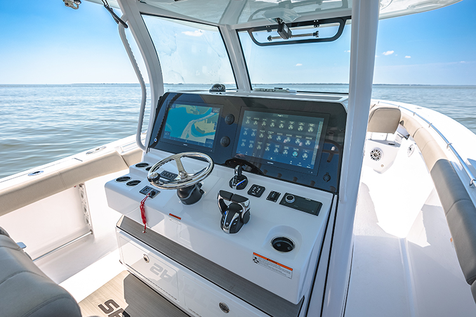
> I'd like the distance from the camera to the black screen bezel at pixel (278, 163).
1.42 m.
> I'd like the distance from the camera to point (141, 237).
1.55 m.
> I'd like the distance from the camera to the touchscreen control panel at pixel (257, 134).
1.50 m.
